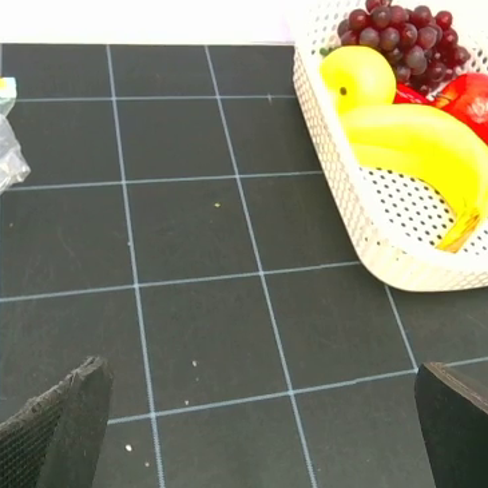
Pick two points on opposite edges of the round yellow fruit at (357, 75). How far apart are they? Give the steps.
Physical size ~ 5.8 cm
Edge pixels: (351, 46), (364, 105)
Size in pixels = sqrt((364 - 351)**2 + (105 - 46)**2) = 60 px
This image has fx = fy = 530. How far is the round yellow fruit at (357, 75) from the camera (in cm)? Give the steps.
Distance from the camera = focal length * physical size / size in pixels = 530 * 5.8 / 60 = 51.2 cm
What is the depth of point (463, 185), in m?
0.477
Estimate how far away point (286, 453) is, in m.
0.379
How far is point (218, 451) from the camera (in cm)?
37.0
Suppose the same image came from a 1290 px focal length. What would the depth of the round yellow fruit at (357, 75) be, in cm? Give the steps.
Distance from the camera = focal length * physical size / size in pixels = 1290 * 5.8 / 60 = 124.7 cm
